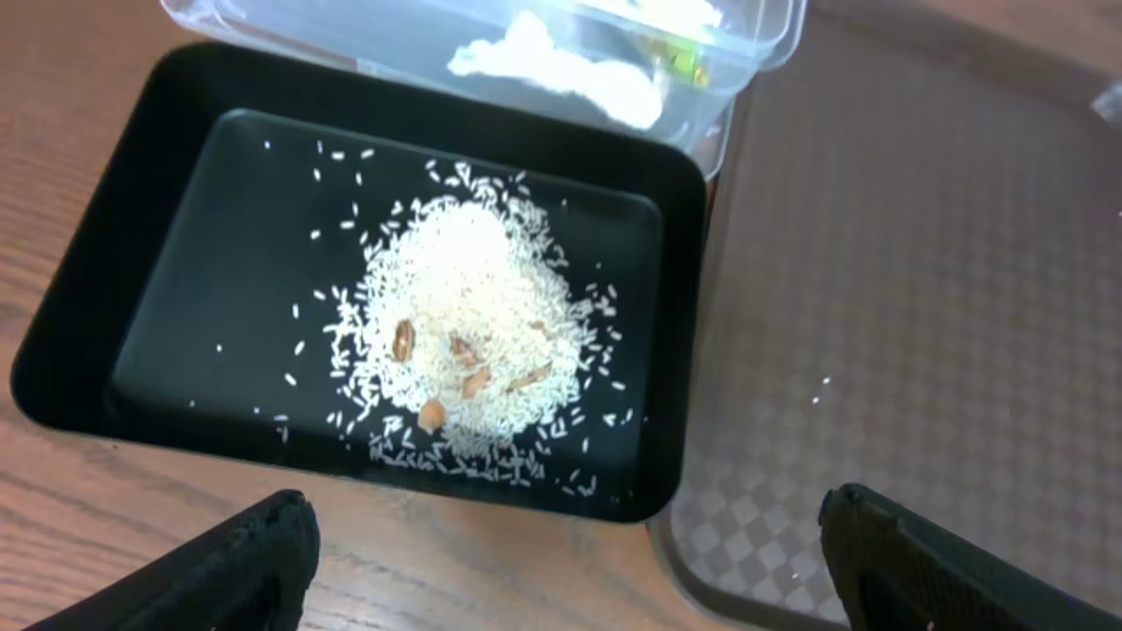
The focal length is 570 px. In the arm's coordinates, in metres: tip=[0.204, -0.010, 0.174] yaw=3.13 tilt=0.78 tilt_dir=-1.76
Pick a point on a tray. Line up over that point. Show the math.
Tray: pixel (176, 279)
Going straight down, the gripper lands at: (496, 505)
Offset right in the picture ≈ -0.160 m
Offset up in the picture ≈ 0.103 m
Picture right, in the arm's axes = (cos(yaw), sin(yaw)) = (cos(3.13), sin(3.13)) = (-1.000, 0.012)
Picture up, in the arm's axes = (-sin(yaw), cos(yaw)) = (-0.012, -1.000)
Move = offset right × picture right + offset up × picture up = -0.160 × (-1.000, 0.012) + 0.103 × (-0.012, -1.000) = (0.159, -0.105) m
Goal = tip + move = (0.204, -0.010) + (0.159, -0.105) = (0.363, -0.115) m
Distance to move = √(0.159² + (-0.105)²) = 0.191 m
Lined up before moving (within 0.02 m)? 0.191 ≥ 0.02, so no
